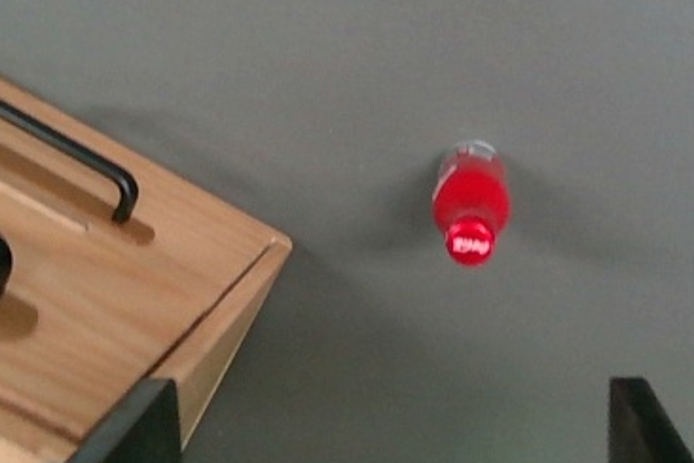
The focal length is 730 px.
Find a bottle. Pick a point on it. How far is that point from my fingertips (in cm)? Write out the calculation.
Where the fingertips would meet: pixel (386, 392), depth ≈ 15.5 cm
Bottle: pixel (471, 202), depth ≈ 44.3 cm
Forward = object depth - fingertip depth = 44.3 - 15.5 = 28.8 cm
Right of the fingertips ≈ 3.3 cm
Down from the fingertips ≈ -1.7 cm
Distance = sqrt(forward^2 + right^2 + down^2) = sqrt(28.8^2 + 3.3^2 + (-1.7)^2) = 29.0 cm
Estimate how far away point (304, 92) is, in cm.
58.6
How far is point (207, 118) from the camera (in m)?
0.592
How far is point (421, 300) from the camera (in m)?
0.614
